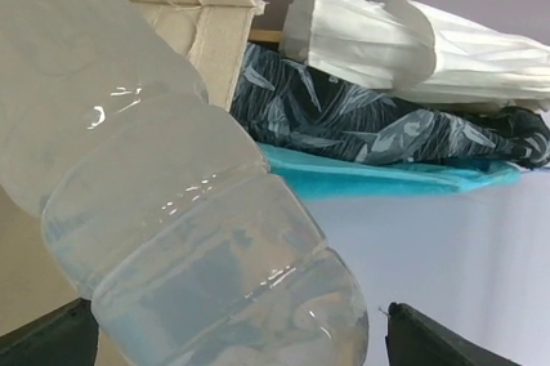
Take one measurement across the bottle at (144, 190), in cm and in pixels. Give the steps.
Physical size ≈ 5.7 cm
Edges: (54, 255), (237, 125)
Apparent size = √((237 − 54)² + (255 − 125)²) = 224 px
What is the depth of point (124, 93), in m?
0.128
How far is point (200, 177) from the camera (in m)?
0.120
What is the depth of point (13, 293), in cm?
25.3
